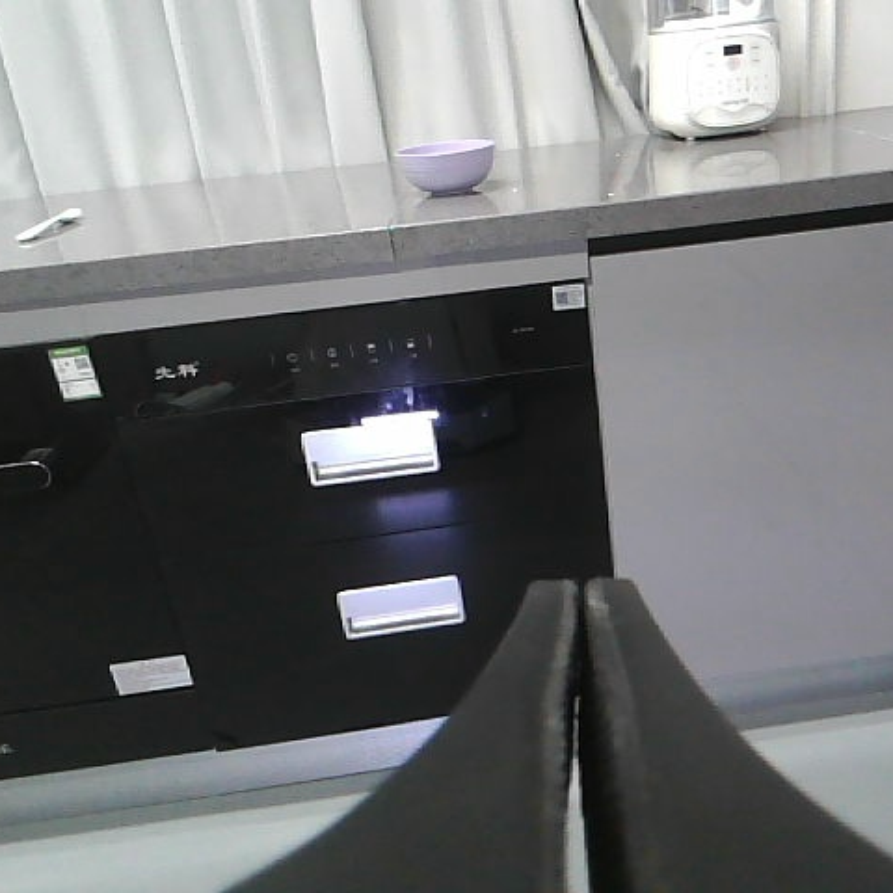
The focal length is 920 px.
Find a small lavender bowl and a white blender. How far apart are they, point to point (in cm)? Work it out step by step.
Small lavender bowl: at (445, 168), depth ≈ 118.4 cm
White blender: at (715, 47), depth ≈ 142.5 cm
Difference in the image plane ≈ 45.3 cm
Depth difference = 142.5 − 118.4 = 24.1 cm
Total distance = √(difference in the image plane² + depth difference²) = √(45.3² + 24.1²) = 51.3 cm
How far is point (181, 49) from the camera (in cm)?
153.6
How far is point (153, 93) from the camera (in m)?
1.575
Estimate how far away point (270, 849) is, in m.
1.317
